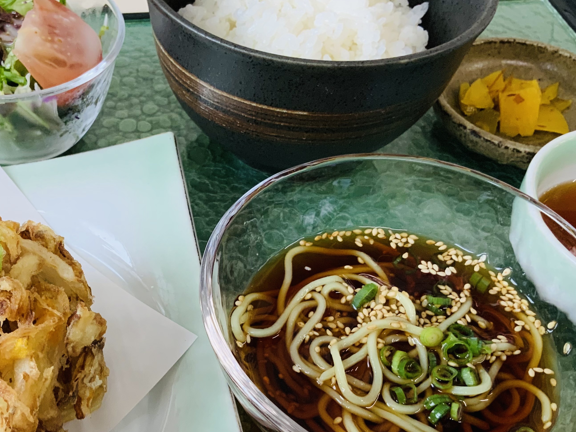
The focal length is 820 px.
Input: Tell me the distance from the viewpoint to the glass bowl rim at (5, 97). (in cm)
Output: 32.5 centimetres
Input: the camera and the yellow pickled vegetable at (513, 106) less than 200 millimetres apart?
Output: no
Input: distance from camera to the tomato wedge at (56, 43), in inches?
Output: 13.4 inches
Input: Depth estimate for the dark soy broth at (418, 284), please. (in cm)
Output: 29.2 centimetres
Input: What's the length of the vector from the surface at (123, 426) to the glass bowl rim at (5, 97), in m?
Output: 0.140 metres
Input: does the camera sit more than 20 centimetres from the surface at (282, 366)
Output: yes
